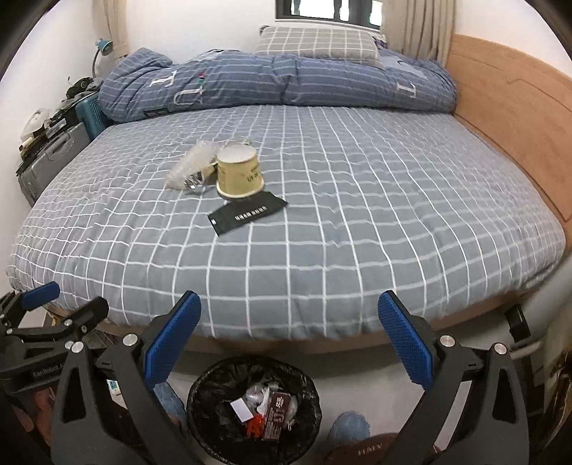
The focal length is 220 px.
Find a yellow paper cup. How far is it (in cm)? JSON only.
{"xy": [240, 175], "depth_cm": 33.5}
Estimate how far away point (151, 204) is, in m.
0.357
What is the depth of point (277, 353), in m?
0.415
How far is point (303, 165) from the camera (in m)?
0.439
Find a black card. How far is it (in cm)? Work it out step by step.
Position in the image: (247, 213)
Opposite edges: (210, 224), (277, 196)
Apparent size = sqrt((277 - 210)^2 + (224 - 196)^2) = 73 px
Actual size: about 11.5 cm
Distance = focal length * actual size / apparent size = 220 * 11.5 / 73 = 34.7 cm
